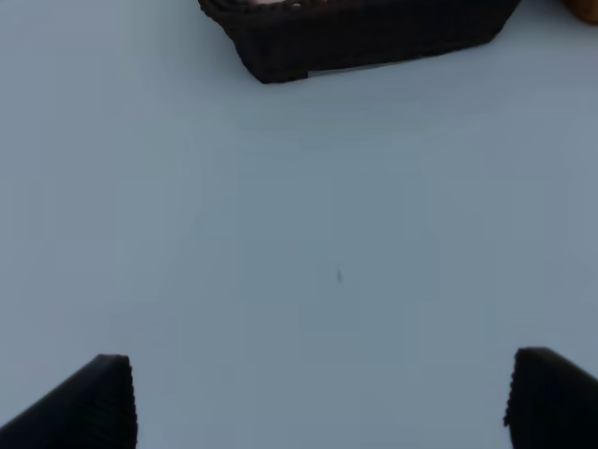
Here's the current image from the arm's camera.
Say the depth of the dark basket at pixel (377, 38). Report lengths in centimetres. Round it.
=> Around 50cm.
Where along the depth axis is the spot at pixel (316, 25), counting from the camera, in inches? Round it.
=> It's 19in away.
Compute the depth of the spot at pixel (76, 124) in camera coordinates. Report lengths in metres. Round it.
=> Somewhere near 0.52m.
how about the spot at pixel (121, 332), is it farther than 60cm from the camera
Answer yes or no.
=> no
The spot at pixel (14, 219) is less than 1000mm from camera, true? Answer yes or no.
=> yes
